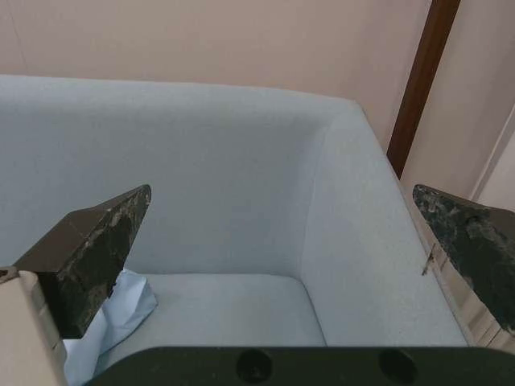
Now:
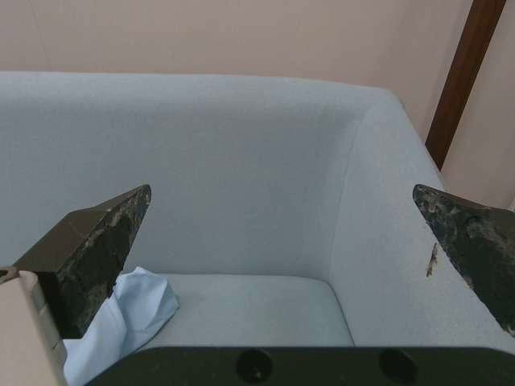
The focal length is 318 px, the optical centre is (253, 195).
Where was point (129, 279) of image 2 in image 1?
hidden
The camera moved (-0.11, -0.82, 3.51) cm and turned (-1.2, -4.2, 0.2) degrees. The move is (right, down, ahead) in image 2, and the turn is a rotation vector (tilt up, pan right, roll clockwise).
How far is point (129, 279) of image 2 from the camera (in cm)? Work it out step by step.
Same point in image 1: hidden, so can't triangulate
Depth ≈ 50.6 cm
